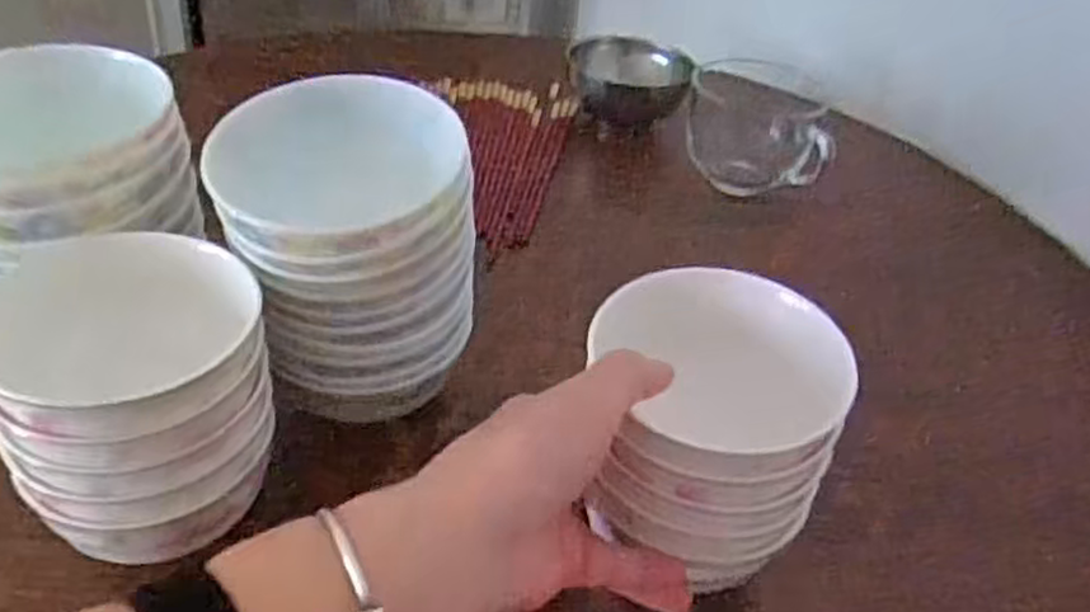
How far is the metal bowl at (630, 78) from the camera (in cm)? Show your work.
Endpoints: (567, 66), (695, 66)
True span ≈ 11.1 cm
Span in pixels = 695 - 567 = 128 px
Focal length ≈ 910 px
Distance from the camera = focal length * true span / span in pixels = 910 * 11.1 / 128 = 78.9 cm
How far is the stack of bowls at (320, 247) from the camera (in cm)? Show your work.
Endpoints: (341, 73), (341, 422)
True span ≈ 16.4 cm
Span in pixels = 422 - 73 = 349 px
Distance from the camera = focal length * true span / span in pixels = 910 * 16.4 / 349 = 42.8 cm
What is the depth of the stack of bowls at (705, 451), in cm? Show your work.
Endpoints: (715, 266), (715, 592)
True span ≈ 13.8 cm
Span in pixels = 592 - 266 = 326 px
Distance from the camera = focal length * true span / span in pixels = 910 * 13.8 / 326 = 38.5 cm
